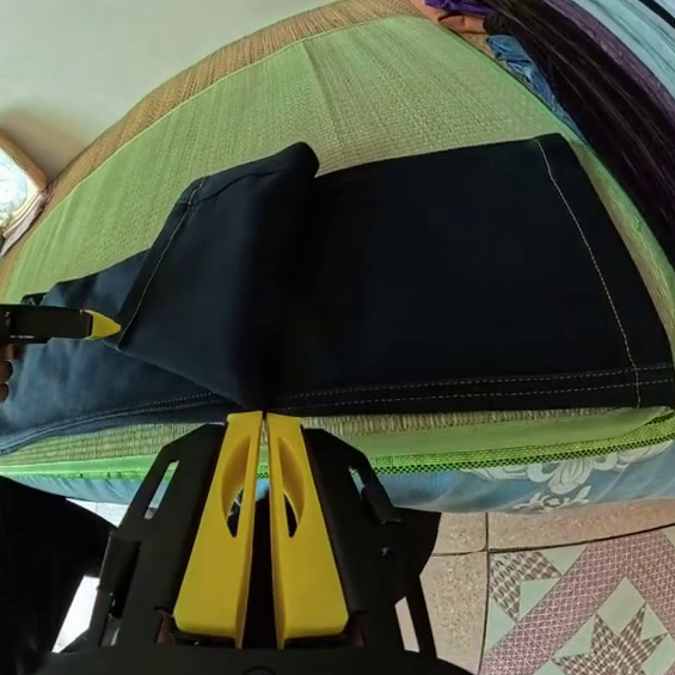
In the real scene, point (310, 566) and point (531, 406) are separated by 17.3 centimeters, point to point.
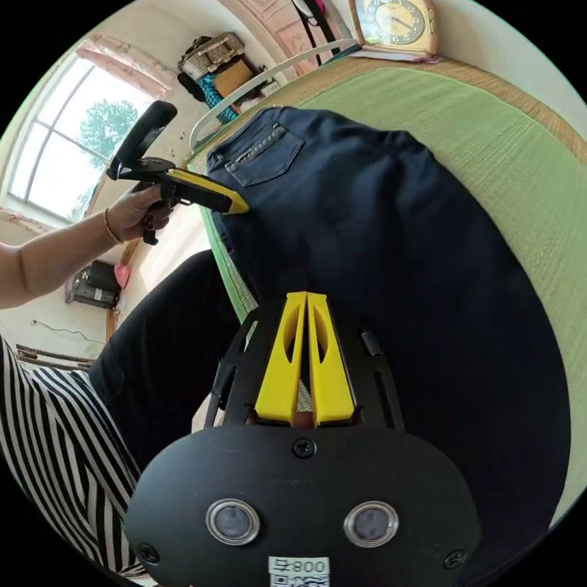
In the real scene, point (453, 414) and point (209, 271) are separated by 37.0 centimeters, point to point.
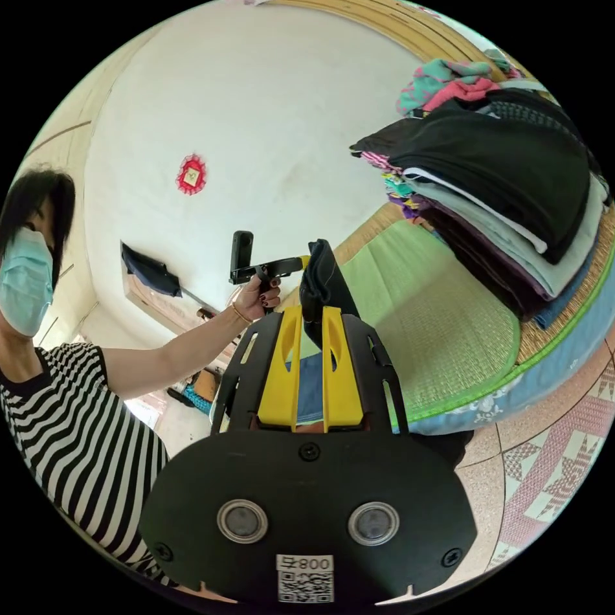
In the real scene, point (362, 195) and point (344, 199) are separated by 10.7 centimeters, point to point.
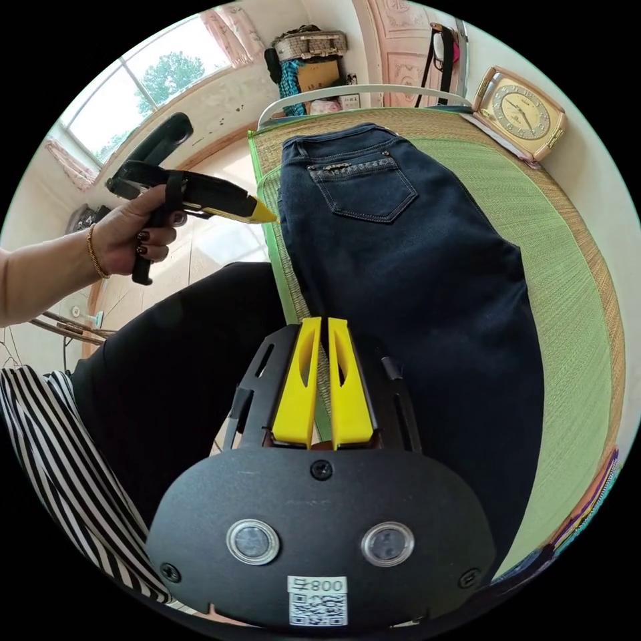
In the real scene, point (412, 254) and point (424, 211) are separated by 7.5 centimeters, point to point.
